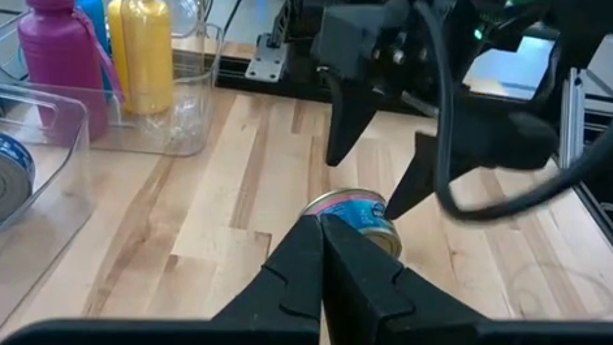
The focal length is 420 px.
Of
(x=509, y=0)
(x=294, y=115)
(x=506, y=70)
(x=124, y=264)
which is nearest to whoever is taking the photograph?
(x=509, y=0)

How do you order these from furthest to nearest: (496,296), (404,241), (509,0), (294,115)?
(294,115) → (404,241) → (496,296) → (509,0)

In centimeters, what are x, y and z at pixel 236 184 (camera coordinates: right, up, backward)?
(-7.8, -1.3, -46.4)

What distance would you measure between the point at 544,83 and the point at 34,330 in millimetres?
701

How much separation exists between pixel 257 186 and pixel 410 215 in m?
0.170

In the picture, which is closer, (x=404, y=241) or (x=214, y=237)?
(x=214, y=237)

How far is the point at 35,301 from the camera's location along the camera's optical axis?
322mm

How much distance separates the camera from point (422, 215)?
46.8cm

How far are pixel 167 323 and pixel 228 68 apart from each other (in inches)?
25.69

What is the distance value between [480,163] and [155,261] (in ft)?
0.909

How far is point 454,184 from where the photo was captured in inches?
20.43

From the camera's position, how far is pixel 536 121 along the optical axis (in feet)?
0.808

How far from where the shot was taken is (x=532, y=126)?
237 mm

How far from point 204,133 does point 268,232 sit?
0.572 ft

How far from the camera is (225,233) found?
1.335 ft

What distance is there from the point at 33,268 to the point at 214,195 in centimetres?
17.6

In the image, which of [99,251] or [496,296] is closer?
[99,251]

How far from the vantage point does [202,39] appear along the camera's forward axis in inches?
18.26

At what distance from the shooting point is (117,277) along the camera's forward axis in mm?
350

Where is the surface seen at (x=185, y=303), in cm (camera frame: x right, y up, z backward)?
(-9.9, -10.7, -34.1)

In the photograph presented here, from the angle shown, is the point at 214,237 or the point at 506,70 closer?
the point at 214,237

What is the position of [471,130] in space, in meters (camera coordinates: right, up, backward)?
(0.090, 0.023, -0.236)

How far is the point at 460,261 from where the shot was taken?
42.2 centimetres
